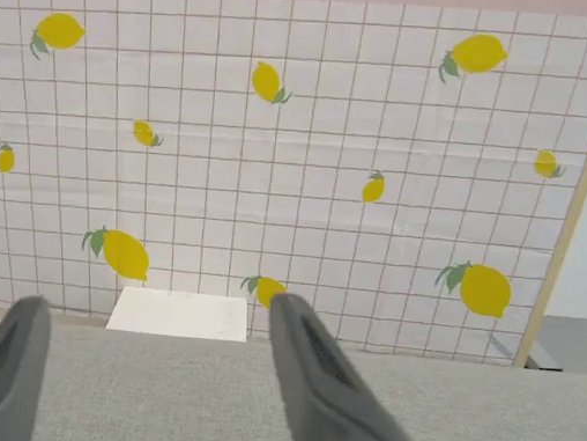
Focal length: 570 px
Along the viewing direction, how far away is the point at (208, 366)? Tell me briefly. Around 43.3 centimetres.
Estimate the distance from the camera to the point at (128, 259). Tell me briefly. About 97.3 centimetres.
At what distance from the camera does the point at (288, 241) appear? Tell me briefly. Roughly 98.0 centimetres.
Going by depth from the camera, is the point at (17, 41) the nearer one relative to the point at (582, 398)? no
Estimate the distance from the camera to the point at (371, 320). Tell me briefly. Close to 104.0 centimetres.
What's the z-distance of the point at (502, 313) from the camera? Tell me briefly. Around 104.5 centimetres.
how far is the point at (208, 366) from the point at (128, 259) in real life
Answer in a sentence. They're about 58.6 centimetres apart.
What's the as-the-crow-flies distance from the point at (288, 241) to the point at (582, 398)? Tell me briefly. About 56.5 centimetres.
